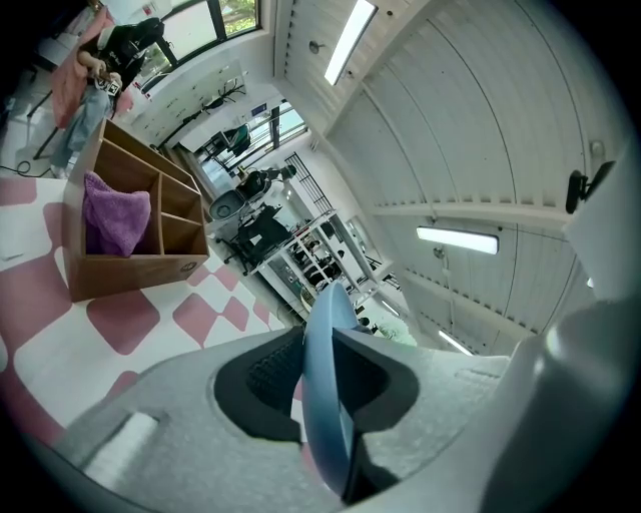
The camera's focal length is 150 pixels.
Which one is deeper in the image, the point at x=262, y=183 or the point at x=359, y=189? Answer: point at x=359, y=189
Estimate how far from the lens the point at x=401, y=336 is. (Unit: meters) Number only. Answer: 0.29
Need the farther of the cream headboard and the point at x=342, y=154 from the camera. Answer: not visible
